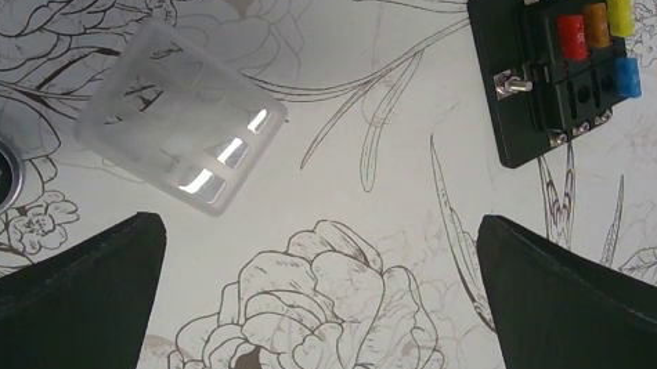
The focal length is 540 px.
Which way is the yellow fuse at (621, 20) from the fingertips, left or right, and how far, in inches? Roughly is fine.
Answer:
5 in right, more or less.
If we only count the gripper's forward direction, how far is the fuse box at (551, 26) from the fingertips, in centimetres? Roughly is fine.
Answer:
Roughly 11 cm.
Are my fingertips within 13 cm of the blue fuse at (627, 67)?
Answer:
no
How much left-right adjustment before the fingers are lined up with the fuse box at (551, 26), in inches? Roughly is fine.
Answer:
4 in right, approximately.
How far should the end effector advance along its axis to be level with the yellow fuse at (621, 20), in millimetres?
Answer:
Approx. 119 mm.
